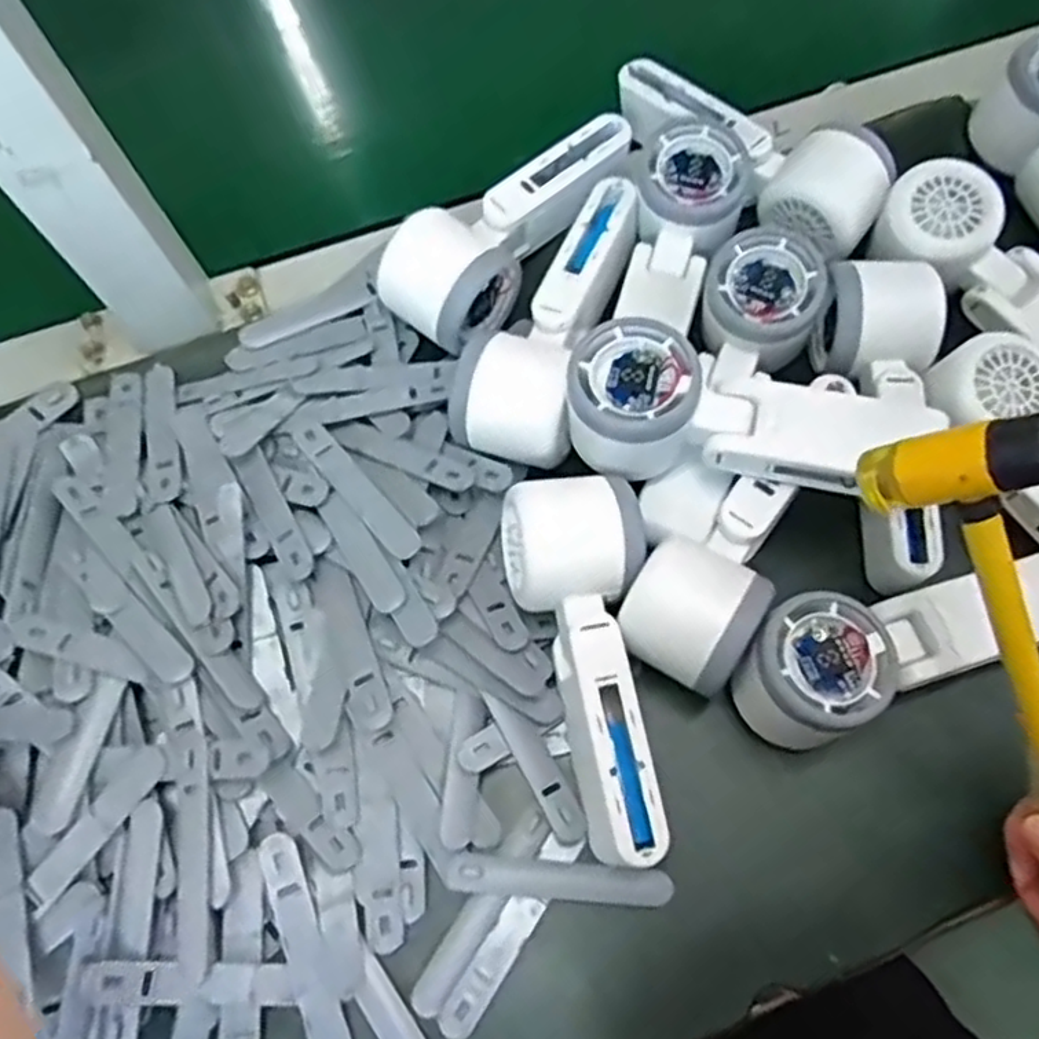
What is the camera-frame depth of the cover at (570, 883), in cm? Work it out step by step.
Edge pixels: (438, 870), (674, 892)
Actual span across the line of sight ≈ 10.1 cm
Span in the image = sqrt((674 - 438)^2 + (892 - 870)^2) = 237 px
Focal length ≈ 830 px
Distance from the camera = focal length * actual span / span in the image = 830 * 10.1 / 237 = 35.4 cm
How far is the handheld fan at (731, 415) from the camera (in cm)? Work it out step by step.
Edge pixels: (577, 342), (946, 427)
Actual span across the line of sight ≈ 17.2 cm
Span in the image = sqrt((946 - 577)^2 + (427 - 342)^2) = 379 px
Distance from the camera = focal length * actual span / span in the image = 830 * 17.2 / 379 = 37.7 cm
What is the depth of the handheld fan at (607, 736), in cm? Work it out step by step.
Edge pixels: (570, 479), (605, 864)
Actual span across the line of sight ≈ 16.9 cm
Span in the image = sqrt((605 - 570)^2 + (864 - 479)^2) = 387 px
Distance from the camera = focal length * actual span / span in the image = 830 * 16.9 / 387 = 36.2 cm
